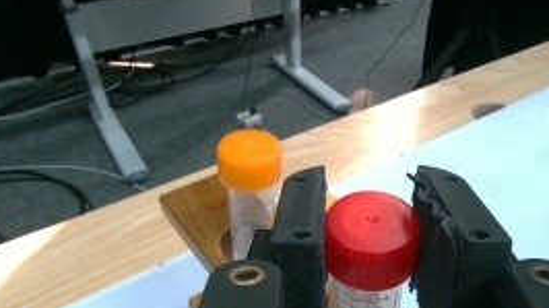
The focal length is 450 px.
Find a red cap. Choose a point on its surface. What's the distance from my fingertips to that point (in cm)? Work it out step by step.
Where the fingertips would meet: at (369, 216), depth ≈ 11.2 cm
Red cap: at (372, 222), depth ≈ 8.9 cm
Forward = object depth − fingertip depth = 8.9 − 11.2 = -2.3 cm
Right of the fingertips ≈ -0.2 cm
Down from the fingertips ≈ 0.0 cm
Distance = √(forward² + right² + down²) = √((-2.3)² + (-0.2)² + 0.0²) = 2.3 cm
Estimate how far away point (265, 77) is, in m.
1.83
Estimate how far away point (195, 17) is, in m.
1.53
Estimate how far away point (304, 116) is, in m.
1.60
